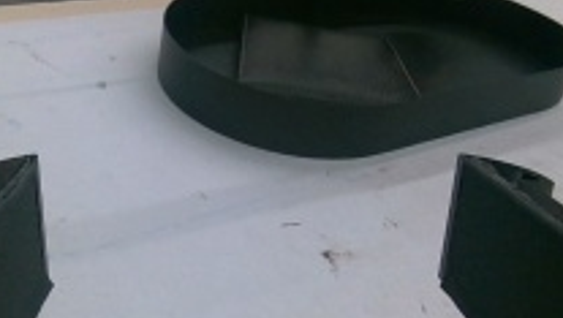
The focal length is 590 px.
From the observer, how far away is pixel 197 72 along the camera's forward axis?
0.937 ft

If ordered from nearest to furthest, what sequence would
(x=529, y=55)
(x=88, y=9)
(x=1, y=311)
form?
(x=1, y=311) < (x=88, y=9) < (x=529, y=55)

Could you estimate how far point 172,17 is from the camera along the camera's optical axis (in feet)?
1.114

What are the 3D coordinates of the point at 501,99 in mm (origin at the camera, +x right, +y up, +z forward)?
(120, 33, 351)

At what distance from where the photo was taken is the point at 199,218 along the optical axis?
23.6cm

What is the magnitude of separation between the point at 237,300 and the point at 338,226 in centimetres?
6.5

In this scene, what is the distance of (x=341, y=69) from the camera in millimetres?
348

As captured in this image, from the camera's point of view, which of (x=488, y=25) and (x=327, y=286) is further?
(x=488, y=25)

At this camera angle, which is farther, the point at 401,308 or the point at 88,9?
the point at 88,9

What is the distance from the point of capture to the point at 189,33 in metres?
0.362

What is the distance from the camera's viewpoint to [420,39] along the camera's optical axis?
464 millimetres

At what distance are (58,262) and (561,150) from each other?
0.926ft

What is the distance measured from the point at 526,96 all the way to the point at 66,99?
0.855 ft

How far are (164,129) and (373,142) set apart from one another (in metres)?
0.103

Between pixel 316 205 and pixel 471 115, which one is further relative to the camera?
pixel 471 115

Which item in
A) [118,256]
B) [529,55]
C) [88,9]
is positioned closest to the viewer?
[118,256]

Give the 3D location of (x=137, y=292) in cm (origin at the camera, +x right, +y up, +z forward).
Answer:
(-5.0, -4.6, 19.6)

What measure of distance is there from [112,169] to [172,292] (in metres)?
0.074

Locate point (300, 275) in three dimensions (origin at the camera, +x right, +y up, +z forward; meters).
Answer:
(0.006, -0.044, 0.222)

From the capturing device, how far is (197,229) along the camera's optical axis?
230mm

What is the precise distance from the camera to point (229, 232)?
0.233m

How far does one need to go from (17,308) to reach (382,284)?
163 millimetres

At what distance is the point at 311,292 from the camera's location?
21.6 centimetres
